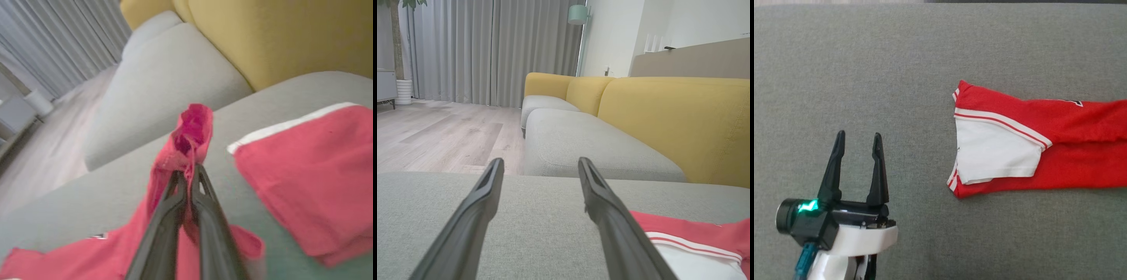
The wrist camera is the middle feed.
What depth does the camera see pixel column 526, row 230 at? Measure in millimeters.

roughly 250 millimeters

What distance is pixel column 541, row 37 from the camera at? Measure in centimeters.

roughly 328.2 centimeters

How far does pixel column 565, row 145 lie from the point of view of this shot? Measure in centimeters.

roughly 71.4 centimeters

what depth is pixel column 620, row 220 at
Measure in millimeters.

roughly 70 millimeters

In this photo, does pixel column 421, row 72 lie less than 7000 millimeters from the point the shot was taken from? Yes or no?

yes

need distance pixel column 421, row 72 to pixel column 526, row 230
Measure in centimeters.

roughly 385.2 centimeters

